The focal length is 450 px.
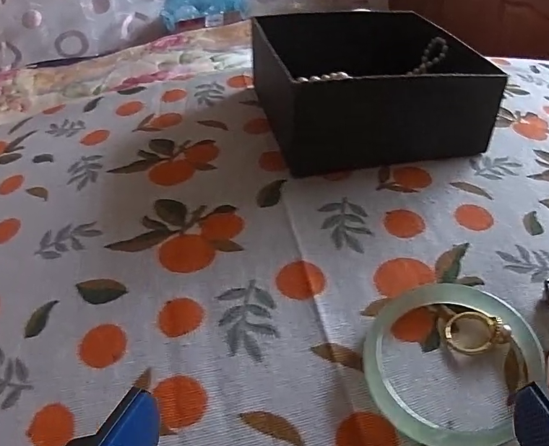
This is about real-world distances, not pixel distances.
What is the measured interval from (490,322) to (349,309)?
2.27 inches

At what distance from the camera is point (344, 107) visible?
21.5 centimetres

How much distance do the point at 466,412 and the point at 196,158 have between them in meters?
0.20

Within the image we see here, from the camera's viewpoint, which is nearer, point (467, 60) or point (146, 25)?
point (467, 60)

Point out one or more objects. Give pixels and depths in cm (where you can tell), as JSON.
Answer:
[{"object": "bed", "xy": [209, 177], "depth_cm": 24.5}, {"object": "green bangle", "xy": [454, 364]}]

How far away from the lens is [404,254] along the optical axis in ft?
0.64

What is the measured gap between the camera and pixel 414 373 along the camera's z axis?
0.492ft

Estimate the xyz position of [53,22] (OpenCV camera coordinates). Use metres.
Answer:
(-1.019, -0.912, 1.688)

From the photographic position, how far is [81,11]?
1.71 m

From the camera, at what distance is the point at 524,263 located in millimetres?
187

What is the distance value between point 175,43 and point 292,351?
131.6 cm

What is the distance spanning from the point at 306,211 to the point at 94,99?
0.716ft

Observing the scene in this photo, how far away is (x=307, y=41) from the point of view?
304 mm

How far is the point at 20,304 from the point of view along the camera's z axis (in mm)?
183

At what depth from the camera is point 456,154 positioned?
0.25 meters

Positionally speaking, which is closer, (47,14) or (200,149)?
(200,149)

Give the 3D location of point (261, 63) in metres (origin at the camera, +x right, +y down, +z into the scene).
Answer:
(-0.010, -0.102, 0.272)

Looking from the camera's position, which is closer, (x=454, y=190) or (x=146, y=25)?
(x=454, y=190)
